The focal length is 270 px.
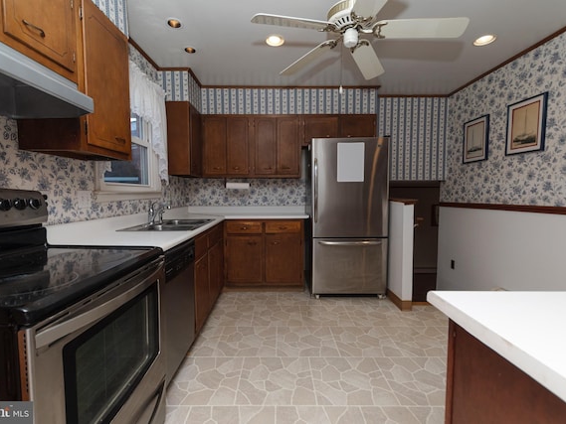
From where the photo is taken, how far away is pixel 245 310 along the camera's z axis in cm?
268

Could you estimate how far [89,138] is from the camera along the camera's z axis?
1.26 m

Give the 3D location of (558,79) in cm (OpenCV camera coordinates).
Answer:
(230, -110, 222)

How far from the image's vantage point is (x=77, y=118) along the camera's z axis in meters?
1.23

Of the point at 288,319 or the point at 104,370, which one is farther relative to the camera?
the point at 288,319

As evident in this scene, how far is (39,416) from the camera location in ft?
2.17

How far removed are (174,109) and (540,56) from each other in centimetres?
351

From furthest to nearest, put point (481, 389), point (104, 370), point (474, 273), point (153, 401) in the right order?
1. point (474, 273)
2. point (153, 401)
3. point (104, 370)
4. point (481, 389)

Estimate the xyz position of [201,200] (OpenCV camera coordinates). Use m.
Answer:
(-1.13, -0.17, 3.68)

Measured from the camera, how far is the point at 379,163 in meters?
2.85

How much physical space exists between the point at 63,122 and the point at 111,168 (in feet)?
2.67

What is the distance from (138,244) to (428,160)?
3.69m

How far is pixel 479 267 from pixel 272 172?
2.65m

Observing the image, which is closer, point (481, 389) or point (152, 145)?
point (481, 389)

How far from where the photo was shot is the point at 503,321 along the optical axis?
59 cm

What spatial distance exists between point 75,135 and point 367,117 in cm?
311

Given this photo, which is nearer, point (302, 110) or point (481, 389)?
point (481, 389)

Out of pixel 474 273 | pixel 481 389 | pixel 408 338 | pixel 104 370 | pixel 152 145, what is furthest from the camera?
pixel 474 273

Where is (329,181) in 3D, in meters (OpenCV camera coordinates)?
(0.51, -0.33, 2.87)

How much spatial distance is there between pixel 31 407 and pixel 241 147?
10.00 feet

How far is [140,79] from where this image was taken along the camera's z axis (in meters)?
2.26

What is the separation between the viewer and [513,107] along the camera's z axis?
2.64 m

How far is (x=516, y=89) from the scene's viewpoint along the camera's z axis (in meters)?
2.61
